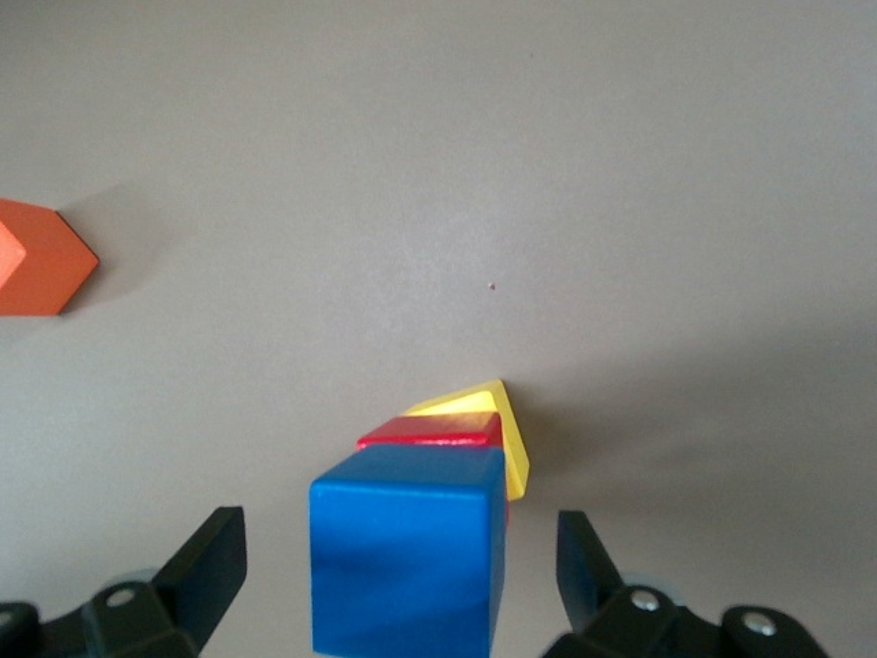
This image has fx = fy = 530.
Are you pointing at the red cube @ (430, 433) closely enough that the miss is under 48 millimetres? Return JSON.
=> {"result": true}
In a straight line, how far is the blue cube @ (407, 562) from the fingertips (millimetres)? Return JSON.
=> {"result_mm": 24}
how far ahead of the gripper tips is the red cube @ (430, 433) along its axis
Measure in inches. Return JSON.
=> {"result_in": 1.3}
